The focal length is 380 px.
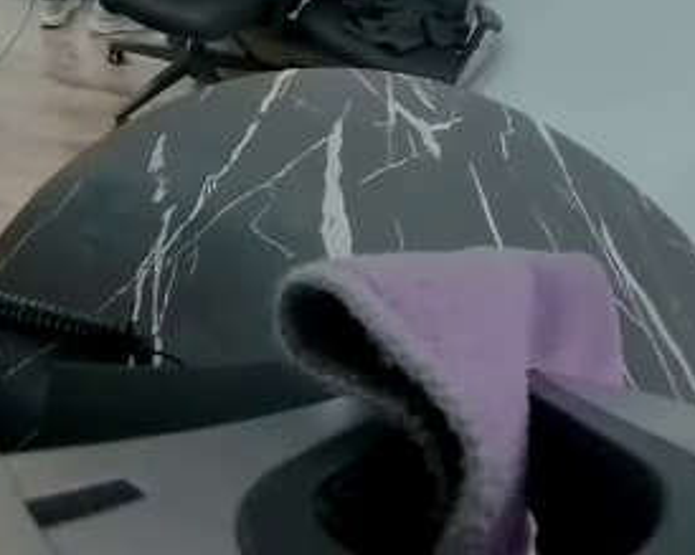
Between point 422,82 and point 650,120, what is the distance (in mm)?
498

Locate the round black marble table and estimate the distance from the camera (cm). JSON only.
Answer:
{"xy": [308, 181], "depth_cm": 30.1}

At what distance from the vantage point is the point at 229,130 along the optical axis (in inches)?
11.99

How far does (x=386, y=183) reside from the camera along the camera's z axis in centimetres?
32.2

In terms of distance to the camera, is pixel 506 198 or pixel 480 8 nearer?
pixel 506 198

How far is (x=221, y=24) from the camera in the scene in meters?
0.854

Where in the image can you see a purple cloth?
[478, 338]

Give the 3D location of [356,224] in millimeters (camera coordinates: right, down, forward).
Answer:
(6, -39, 293)

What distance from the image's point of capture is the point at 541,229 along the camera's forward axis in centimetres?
34.4

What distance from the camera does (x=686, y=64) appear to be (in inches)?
17.38

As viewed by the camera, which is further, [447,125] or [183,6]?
[183,6]

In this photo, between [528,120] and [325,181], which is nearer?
[325,181]

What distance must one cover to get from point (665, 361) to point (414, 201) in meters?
0.288

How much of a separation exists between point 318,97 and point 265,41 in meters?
0.985

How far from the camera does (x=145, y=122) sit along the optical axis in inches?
11.19

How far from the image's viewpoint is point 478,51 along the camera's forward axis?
1160 millimetres

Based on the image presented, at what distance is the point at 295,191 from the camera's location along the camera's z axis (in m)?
0.292

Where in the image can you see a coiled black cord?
(29, 315)

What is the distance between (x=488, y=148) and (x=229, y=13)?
2.729ft

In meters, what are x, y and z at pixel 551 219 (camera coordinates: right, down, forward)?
(0.208, -0.056, 0.356)
